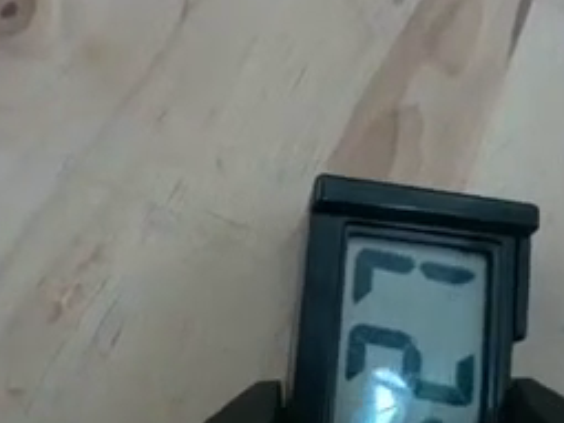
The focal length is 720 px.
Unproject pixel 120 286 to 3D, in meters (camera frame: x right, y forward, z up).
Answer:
(-0.025, 0.114, -0.012)

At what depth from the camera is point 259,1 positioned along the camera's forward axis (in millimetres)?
132

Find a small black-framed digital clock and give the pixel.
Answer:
(414, 419)

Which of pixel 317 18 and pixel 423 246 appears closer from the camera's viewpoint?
pixel 423 246

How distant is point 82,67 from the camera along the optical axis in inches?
4.96

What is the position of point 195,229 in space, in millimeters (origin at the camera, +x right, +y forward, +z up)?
(-14, 118, -3)

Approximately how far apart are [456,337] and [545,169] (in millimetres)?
41

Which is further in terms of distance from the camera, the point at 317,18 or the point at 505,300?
the point at 317,18

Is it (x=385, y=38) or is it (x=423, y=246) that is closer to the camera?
(x=423, y=246)

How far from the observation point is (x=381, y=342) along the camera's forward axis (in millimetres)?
101

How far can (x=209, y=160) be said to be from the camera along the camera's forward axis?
0.400ft

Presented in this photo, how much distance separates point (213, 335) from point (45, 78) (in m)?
0.052

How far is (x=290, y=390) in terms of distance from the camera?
9.9 cm

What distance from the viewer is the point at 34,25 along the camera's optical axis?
0.128 metres

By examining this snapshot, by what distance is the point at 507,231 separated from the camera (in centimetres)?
10.6

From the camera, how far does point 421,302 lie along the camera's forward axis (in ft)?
0.339

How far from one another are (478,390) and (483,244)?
0.072ft
